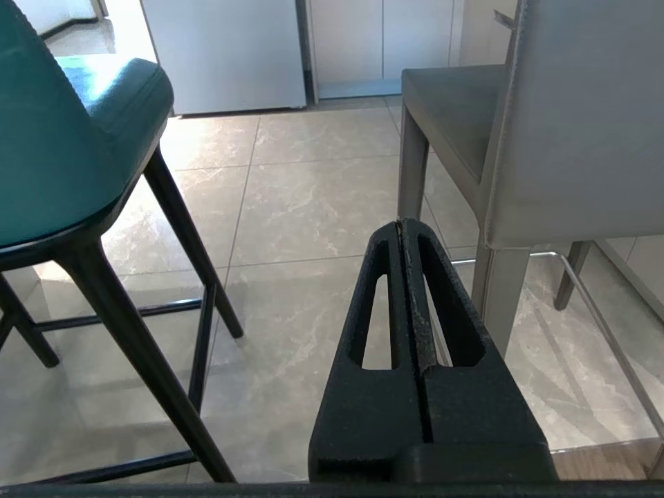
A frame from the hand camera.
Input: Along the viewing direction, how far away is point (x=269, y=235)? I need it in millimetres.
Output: around 1358 millimetres
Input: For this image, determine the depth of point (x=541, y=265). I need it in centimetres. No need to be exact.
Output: around 116 centimetres
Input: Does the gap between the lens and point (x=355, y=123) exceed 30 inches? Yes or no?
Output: yes
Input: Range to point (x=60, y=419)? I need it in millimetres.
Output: around 911 millimetres
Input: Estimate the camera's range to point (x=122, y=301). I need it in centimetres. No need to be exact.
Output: around 54 centimetres
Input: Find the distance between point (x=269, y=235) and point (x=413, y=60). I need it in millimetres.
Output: around 1302 millimetres
